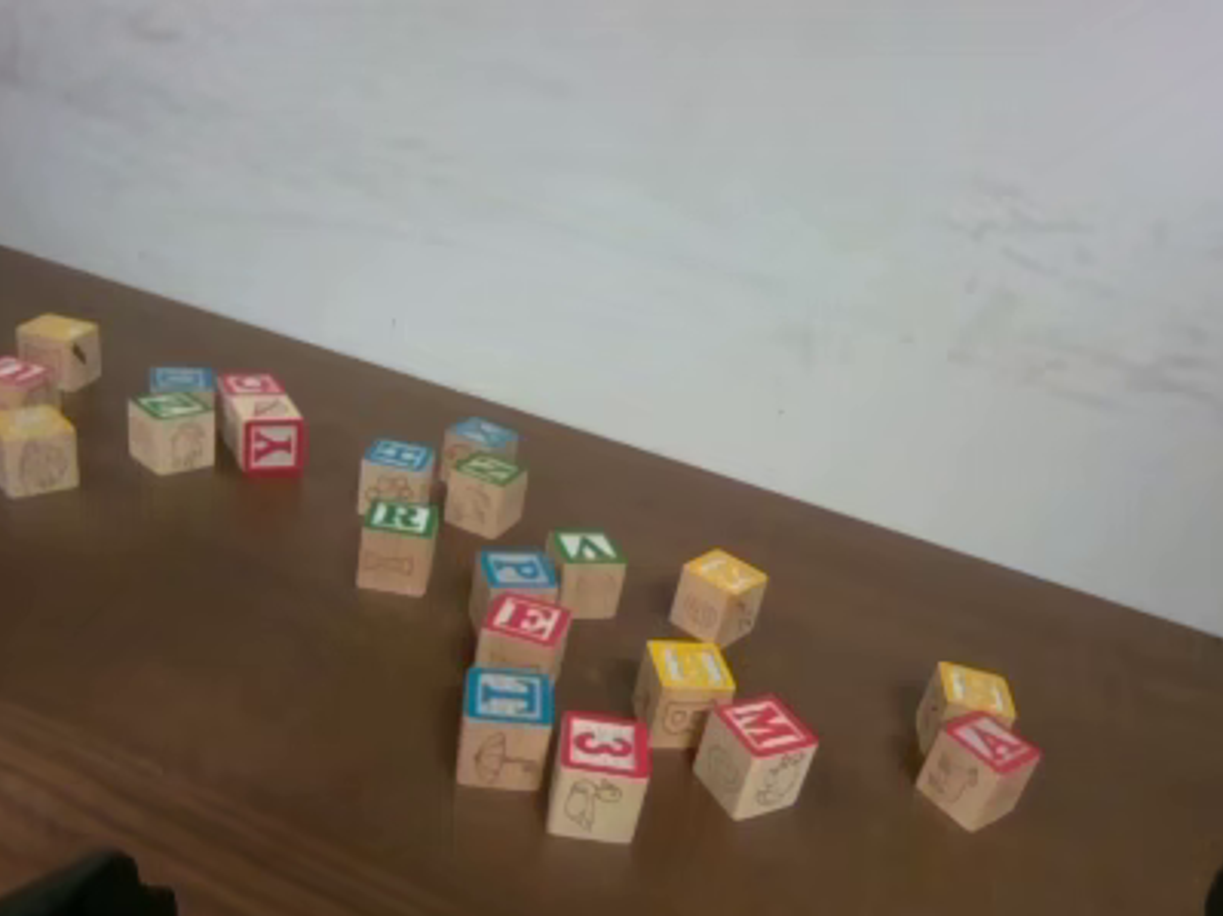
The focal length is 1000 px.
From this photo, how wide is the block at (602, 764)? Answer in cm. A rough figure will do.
3 centimeters
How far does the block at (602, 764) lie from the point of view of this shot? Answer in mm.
330 millimeters
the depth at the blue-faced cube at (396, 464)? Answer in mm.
488 millimeters
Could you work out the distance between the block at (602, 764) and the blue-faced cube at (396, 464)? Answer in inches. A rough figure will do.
9 inches
